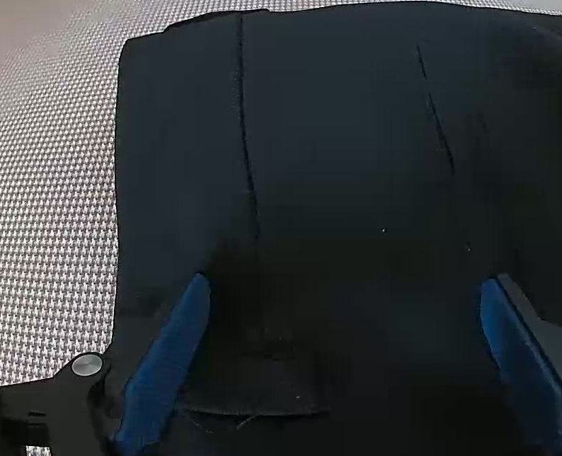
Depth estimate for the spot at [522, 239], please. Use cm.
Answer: That's 13.6 cm.
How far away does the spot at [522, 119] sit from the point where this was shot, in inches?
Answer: It's about 6.2 in away.
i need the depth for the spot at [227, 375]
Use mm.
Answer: Around 124 mm.
